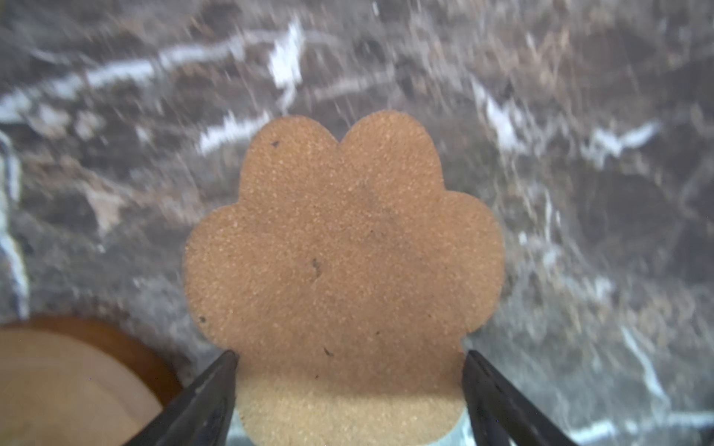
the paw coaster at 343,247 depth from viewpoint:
9.3 cm
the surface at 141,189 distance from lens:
9.4 cm
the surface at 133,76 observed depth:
9.2 cm
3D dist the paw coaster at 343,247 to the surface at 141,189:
7.9 cm
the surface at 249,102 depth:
9.3 cm
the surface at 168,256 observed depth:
9.6 cm
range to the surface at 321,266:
9.3 cm
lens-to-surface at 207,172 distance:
9.5 cm
